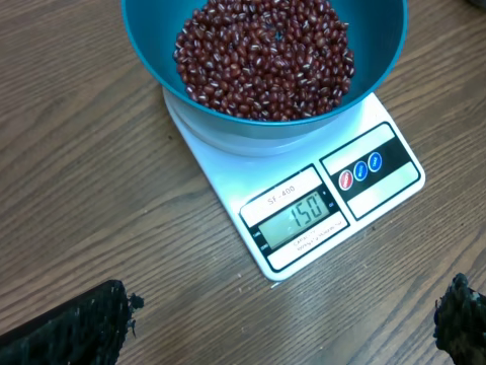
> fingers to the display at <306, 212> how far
153 mm
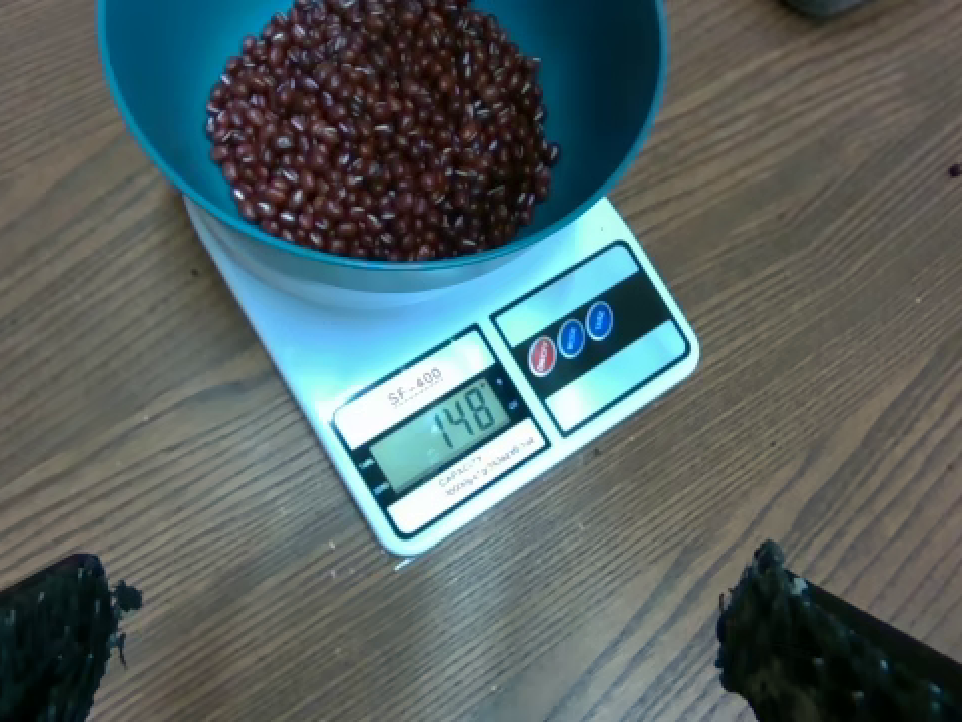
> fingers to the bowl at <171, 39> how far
205 mm
